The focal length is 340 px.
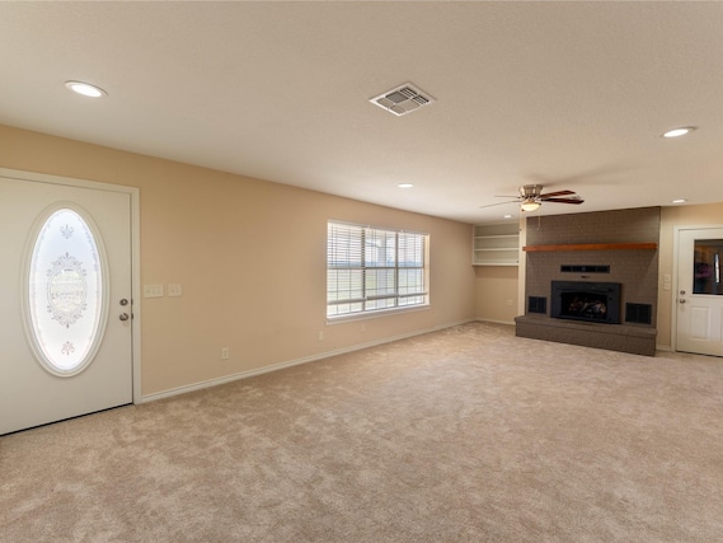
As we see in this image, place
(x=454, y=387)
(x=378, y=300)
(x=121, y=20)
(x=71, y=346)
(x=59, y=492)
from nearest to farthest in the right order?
1. (x=121, y=20)
2. (x=59, y=492)
3. (x=71, y=346)
4. (x=454, y=387)
5. (x=378, y=300)

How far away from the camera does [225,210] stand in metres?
4.08

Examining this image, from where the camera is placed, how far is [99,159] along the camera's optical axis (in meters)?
3.25

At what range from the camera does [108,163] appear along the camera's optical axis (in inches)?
130

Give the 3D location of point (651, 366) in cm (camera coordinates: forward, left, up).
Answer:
(469, -416, -137)

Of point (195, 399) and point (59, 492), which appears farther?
point (195, 399)

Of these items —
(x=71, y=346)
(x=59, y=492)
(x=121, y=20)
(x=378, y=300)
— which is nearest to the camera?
(x=121, y=20)

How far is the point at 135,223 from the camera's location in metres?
3.45

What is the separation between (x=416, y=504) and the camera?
6.62 ft

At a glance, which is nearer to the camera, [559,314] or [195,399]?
[195,399]

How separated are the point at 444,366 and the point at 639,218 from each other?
4.56m

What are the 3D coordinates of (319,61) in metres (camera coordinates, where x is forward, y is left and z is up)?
(1.81, 0.22, 1.11)

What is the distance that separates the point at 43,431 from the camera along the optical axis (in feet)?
9.61

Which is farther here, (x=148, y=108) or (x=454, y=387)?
(x=454, y=387)

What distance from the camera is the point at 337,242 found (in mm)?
5436

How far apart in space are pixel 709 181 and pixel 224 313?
239 inches

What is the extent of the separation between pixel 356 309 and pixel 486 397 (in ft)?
8.96

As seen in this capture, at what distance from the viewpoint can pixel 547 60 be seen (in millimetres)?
1723

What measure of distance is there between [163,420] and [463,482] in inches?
104

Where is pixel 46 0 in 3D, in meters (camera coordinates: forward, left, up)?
(1.46, 1.31, 1.12)

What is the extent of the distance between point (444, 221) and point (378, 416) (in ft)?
17.4

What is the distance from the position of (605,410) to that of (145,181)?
17.0ft

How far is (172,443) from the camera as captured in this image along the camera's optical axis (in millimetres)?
2740
